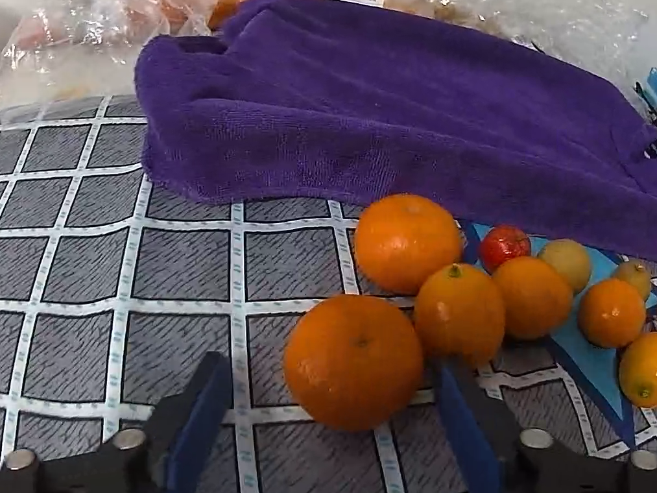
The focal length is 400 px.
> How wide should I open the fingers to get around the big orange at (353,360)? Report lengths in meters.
0.039 meters.
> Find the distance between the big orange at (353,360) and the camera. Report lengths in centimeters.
10.1 centimeters.
